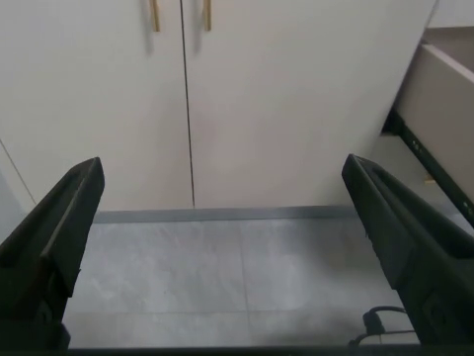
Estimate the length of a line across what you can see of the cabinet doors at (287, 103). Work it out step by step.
True span ≈ 39.7 cm
Endpoints: (190, 103), (391, 103)
Span in pixels = 391 − 190 = 201 px
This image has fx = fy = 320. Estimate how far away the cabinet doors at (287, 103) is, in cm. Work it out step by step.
Depth = focal length × true span ÷ span in pixels = 320 × 39.7 ÷ 201 = 63.2 cm
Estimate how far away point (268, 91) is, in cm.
60.4
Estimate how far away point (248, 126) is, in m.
0.657
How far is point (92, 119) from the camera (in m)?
0.627
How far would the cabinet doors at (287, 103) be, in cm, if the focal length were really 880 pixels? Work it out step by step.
Depth = focal length × true span ÷ span in pixels = 880 × 39.7 ÷ 201 = 173.8 cm
